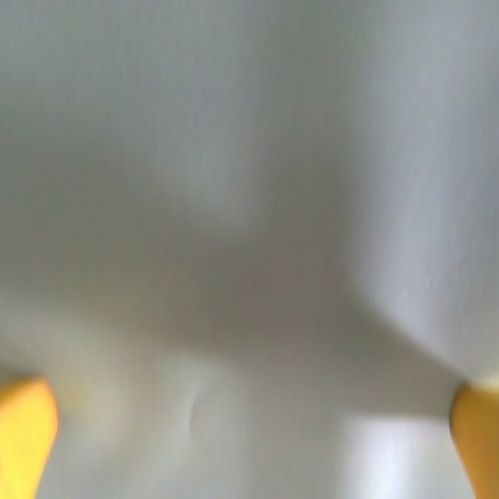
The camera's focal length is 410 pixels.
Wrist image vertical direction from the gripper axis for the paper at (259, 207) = Up.
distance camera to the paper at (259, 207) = 66 mm.
